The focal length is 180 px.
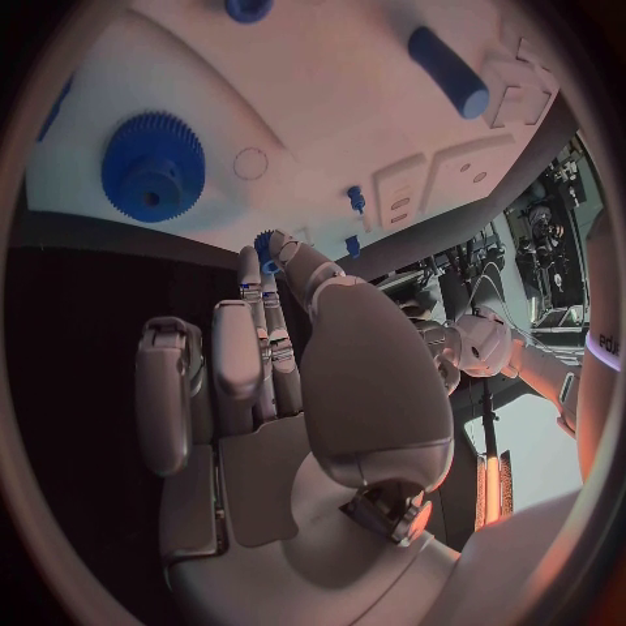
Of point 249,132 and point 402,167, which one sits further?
point 402,167

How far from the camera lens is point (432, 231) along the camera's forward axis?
0.308 m

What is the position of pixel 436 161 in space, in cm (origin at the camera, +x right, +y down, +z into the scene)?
(12.0, -11.5, 11.6)

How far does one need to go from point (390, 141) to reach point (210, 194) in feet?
0.444

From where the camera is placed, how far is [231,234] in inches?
6.10

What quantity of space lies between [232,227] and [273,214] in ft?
0.128

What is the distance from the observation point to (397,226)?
233mm

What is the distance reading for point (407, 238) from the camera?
1.028 ft

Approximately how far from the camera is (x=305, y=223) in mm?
183

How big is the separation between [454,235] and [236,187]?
535 mm

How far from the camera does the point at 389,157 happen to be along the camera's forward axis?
0.375ft

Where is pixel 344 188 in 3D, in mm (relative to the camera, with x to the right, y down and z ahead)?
(33, -92, 144)

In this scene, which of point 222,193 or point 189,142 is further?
point 222,193

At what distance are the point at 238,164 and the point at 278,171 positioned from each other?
29mm

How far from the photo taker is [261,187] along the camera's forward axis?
116 mm

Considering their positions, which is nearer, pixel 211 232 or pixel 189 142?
pixel 189 142

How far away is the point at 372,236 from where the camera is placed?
262 millimetres
